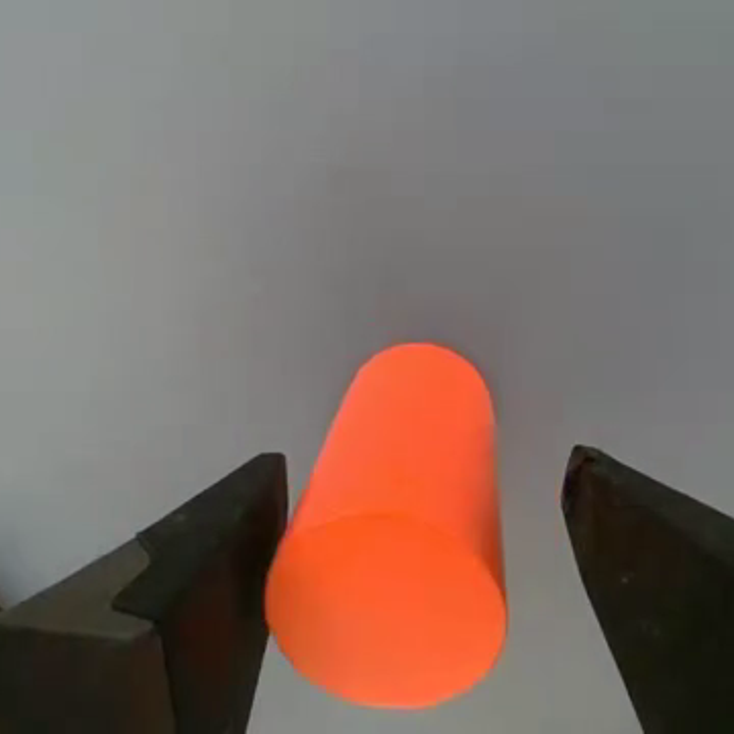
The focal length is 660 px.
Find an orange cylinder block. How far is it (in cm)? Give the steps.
Pixel: (390, 508)
Opposite edges: (288, 526), (496, 526)
Size in the image = 496 - 288 = 208 px
Physical size: about 2.7 cm
Distance = focal length * physical size / size in the image = 660 * 2.7 / 208 = 8.6 cm
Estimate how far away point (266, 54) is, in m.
0.130
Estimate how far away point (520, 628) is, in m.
0.167
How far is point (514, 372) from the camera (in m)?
0.144
